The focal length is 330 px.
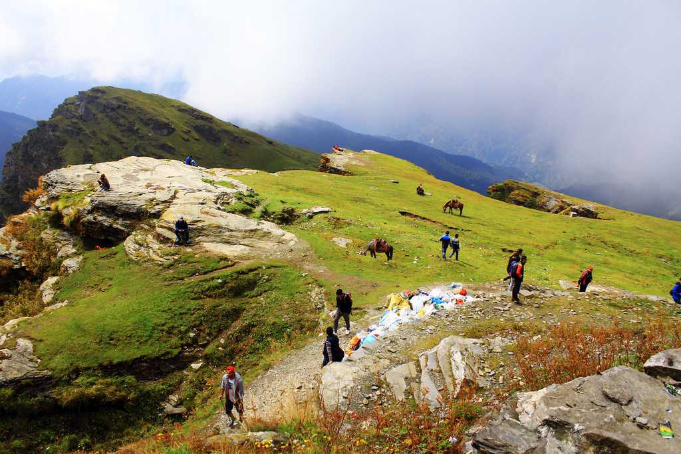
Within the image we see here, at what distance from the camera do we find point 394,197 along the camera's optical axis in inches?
2378

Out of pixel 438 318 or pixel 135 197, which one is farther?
pixel 135 197

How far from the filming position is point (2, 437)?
14.8 m

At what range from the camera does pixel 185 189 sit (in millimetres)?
35406

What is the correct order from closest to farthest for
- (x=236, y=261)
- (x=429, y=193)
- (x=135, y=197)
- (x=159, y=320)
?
1. (x=159, y=320)
2. (x=236, y=261)
3. (x=135, y=197)
4. (x=429, y=193)

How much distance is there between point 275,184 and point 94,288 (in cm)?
3331

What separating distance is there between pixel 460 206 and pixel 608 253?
20895 millimetres

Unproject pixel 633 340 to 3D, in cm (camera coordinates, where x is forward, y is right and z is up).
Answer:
(1192, 1055, -407)

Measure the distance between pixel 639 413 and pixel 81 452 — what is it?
2079 cm

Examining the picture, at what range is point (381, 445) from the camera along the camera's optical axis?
31.8 feet

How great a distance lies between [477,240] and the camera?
143ft

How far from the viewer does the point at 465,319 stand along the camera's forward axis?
748 inches

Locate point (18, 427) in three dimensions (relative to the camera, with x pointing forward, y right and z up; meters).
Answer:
(15.23, -14.79, -9.21)

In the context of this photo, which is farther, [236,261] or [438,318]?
[236,261]

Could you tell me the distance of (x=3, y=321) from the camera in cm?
2267

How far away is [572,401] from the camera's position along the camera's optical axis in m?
8.55

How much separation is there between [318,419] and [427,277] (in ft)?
66.8

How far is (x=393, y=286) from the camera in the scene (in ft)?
88.0

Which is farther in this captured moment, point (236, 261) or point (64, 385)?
point (236, 261)

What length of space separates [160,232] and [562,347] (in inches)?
1168

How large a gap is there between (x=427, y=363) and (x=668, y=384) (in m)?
7.63

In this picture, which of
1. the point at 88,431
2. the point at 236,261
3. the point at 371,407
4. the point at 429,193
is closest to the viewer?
the point at 371,407

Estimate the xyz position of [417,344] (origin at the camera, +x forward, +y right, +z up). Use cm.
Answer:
(1683, 390, -598)
